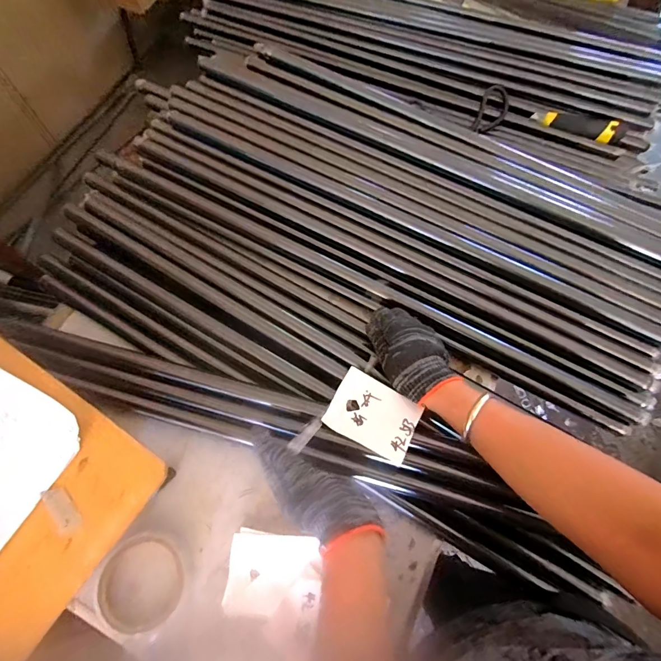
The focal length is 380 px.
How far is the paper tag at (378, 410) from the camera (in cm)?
43.8
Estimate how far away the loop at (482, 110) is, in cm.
69.4
